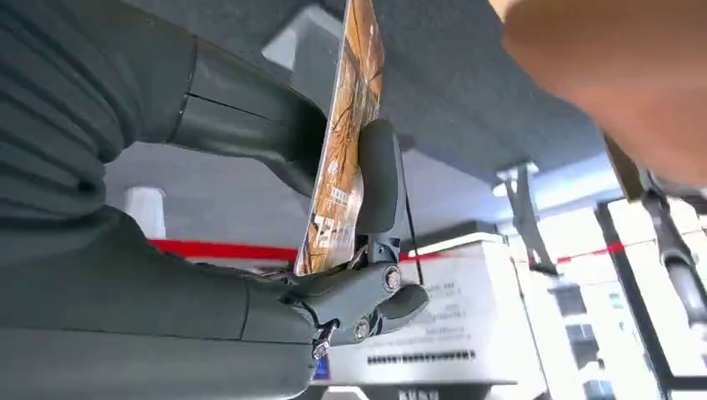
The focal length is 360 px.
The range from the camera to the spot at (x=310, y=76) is 1.29 m.
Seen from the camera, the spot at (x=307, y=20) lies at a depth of 1.33 m.
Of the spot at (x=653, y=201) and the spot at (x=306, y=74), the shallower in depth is the spot at (x=306, y=74).
